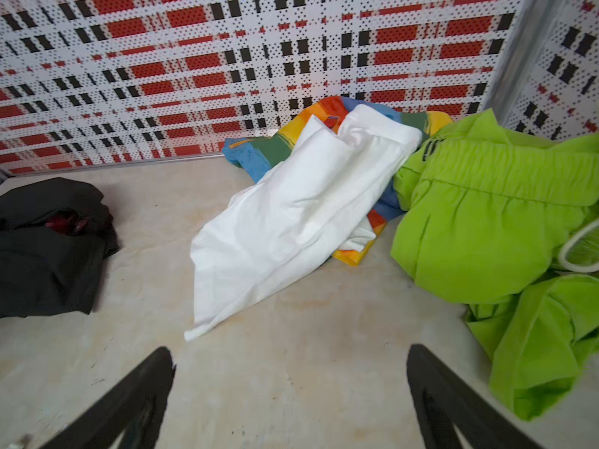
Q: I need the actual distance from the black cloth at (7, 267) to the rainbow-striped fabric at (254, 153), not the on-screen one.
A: Straight line: 393 millimeters.
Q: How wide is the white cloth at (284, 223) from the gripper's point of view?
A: roughly 145 millimeters
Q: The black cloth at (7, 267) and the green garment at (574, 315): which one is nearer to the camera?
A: the green garment
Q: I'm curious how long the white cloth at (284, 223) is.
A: I'd put the white cloth at (284, 223) at 375 millimeters.
